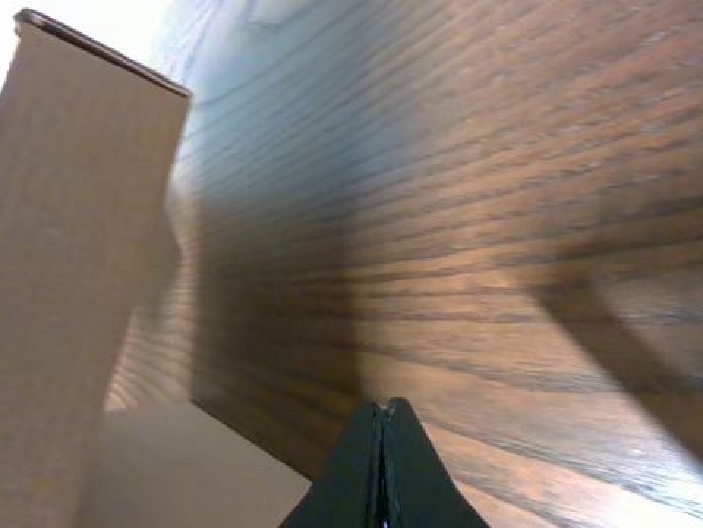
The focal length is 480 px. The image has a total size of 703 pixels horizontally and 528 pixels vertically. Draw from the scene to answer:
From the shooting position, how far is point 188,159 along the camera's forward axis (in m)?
0.340

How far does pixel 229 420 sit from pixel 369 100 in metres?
0.189

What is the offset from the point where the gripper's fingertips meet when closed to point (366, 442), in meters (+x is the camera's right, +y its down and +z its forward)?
(-0.003, -0.006, -0.020)

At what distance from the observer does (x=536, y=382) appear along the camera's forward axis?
119 millimetres

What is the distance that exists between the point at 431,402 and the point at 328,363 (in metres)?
0.057

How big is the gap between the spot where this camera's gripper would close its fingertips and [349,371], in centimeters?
8.8

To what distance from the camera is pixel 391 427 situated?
0.080m

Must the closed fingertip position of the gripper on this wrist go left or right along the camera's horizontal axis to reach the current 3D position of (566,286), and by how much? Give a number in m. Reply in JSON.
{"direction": "right", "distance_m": 0.047}

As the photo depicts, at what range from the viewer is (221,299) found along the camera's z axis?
0.925 feet

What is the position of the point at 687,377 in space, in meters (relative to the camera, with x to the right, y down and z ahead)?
(0.068, 0.023, 0.092)

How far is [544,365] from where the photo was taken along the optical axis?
0.117m

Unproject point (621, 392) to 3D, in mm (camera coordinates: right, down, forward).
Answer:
(60, 29, 102)

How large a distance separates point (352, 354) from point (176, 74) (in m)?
0.297

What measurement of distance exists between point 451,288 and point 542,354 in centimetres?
3.4

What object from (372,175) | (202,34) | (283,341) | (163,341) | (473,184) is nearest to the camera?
(473,184)

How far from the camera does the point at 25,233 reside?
10.4cm

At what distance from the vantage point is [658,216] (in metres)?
0.097

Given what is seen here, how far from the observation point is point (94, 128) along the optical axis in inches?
4.47

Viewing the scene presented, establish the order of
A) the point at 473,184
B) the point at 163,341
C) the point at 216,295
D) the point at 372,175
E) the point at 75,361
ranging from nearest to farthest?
the point at 75,361, the point at 473,184, the point at 372,175, the point at 216,295, the point at 163,341

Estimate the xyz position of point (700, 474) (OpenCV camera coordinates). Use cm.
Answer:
(6.9, 4.2, 8.9)

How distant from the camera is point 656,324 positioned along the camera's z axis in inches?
3.81

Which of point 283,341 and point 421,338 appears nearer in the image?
point 421,338

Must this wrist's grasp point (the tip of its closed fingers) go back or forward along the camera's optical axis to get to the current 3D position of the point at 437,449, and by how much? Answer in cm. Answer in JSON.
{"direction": "forward", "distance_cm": 5.0}

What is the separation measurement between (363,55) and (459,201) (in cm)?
7.9

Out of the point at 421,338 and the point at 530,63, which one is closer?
the point at 530,63

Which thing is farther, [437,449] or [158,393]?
[158,393]

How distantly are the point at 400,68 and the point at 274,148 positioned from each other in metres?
0.092
